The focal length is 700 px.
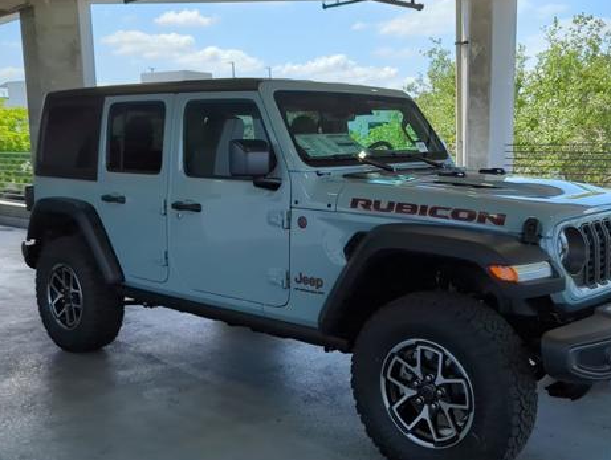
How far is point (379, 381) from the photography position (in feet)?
9.64

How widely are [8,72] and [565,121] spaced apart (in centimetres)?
4401

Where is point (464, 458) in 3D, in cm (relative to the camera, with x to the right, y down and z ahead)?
(62, 89, 271)

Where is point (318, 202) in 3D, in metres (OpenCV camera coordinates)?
(0.06, -0.13, 3.23)

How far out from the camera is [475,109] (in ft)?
34.0

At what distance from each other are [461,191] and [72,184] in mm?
2734

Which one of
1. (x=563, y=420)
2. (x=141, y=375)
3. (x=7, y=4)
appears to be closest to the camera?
(x=563, y=420)

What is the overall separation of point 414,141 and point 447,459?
1978 mm

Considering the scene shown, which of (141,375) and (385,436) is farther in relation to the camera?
(141,375)

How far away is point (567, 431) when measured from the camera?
334 centimetres

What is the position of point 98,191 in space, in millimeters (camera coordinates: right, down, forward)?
(-1287, -239, 4397)

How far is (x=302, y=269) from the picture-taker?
331 centimetres

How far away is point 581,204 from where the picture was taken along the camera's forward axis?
287 cm

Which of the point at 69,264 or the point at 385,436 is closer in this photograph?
the point at 385,436

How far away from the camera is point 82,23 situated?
10912 mm

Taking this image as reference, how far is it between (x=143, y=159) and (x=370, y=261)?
5.90 feet

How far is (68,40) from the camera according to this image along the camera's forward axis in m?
10.8

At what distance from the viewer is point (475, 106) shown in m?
10.3

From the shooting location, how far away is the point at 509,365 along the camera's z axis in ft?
8.58

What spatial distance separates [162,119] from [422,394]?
2.17 meters

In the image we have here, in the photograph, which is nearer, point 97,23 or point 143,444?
point 143,444

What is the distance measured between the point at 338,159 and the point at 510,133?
7.81m

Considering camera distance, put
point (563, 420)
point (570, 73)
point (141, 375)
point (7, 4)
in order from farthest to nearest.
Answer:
point (570, 73)
point (7, 4)
point (141, 375)
point (563, 420)
